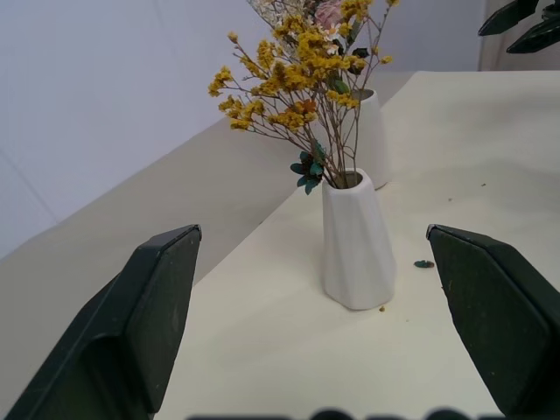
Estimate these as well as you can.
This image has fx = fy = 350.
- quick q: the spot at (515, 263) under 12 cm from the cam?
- Yep.
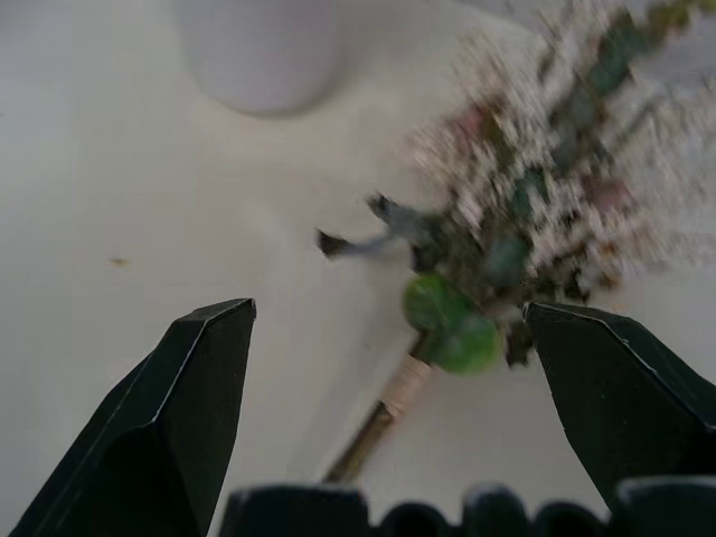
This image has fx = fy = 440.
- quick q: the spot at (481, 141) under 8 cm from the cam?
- Nope.
